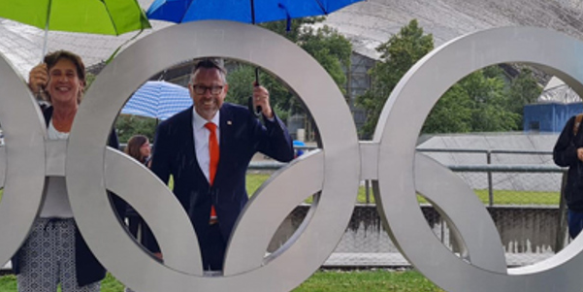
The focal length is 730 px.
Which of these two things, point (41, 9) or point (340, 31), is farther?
point (340, 31)

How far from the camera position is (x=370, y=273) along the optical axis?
8401 millimetres

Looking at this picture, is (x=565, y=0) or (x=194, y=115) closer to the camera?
(x=194, y=115)

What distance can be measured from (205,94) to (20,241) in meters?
1.13

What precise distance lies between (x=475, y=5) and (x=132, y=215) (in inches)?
2970

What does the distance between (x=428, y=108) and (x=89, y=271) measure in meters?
1.86

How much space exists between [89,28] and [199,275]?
1.60 meters

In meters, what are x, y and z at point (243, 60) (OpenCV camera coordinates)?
(-0.22, -0.39, 3.35)

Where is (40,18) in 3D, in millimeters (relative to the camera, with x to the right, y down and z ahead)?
(-1434, -725, 4057)

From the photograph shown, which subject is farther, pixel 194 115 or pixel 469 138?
pixel 469 138

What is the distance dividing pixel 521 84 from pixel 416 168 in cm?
5081

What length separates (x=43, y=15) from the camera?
13.4 feet

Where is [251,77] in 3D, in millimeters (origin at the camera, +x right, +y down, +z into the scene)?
(-1977, -3375, 35593)

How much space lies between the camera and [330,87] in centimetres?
350

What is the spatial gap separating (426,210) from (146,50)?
829 cm

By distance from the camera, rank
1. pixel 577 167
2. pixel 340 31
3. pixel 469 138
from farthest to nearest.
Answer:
pixel 340 31
pixel 469 138
pixel 577 167

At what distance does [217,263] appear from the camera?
3.75 m

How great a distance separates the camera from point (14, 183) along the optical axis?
10.9 feet

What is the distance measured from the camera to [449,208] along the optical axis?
366 cm

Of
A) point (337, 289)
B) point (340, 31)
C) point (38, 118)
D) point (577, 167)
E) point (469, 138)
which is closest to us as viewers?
point (38, 118)

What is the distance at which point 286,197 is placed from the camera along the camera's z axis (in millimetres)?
3491

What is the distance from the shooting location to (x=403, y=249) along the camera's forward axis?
3.64 m

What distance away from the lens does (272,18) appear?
3.98m
